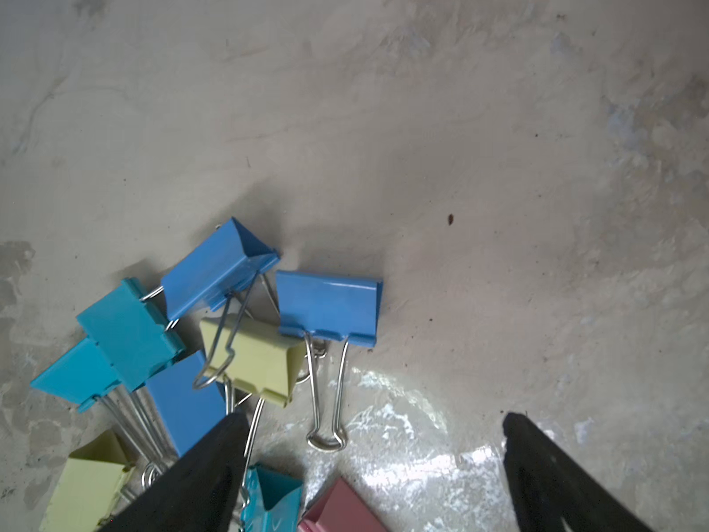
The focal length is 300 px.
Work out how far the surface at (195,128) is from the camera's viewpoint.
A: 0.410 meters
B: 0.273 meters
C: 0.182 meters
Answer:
C
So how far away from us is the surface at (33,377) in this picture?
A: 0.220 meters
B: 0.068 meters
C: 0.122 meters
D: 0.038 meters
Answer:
A
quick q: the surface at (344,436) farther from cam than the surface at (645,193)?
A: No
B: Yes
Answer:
B
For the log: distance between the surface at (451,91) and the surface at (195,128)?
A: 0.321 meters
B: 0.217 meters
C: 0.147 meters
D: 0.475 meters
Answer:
C
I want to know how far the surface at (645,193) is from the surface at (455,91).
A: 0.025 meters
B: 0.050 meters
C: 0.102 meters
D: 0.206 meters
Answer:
C
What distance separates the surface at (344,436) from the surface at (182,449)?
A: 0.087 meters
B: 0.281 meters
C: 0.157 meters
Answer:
A
